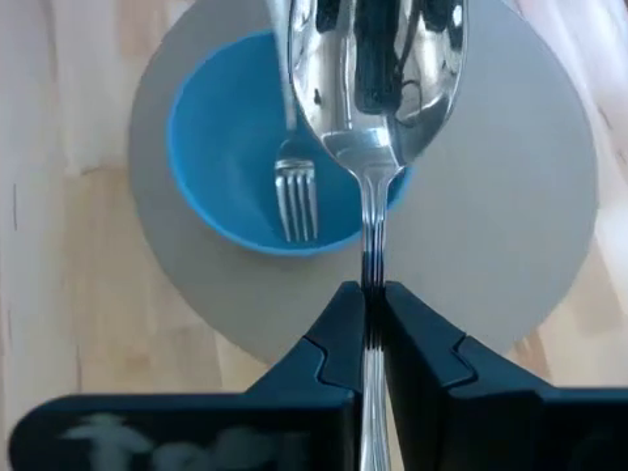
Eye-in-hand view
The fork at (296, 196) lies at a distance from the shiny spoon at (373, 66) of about 0.218 m.
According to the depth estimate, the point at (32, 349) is 0.289 m from the camera.
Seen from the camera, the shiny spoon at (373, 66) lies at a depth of 0.089 m.
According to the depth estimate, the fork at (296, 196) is 0.305 m from the camera.
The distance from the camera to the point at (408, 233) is 0.324 m.
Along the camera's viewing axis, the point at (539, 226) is 0.332 m out.
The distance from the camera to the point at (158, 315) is 0.299 m.
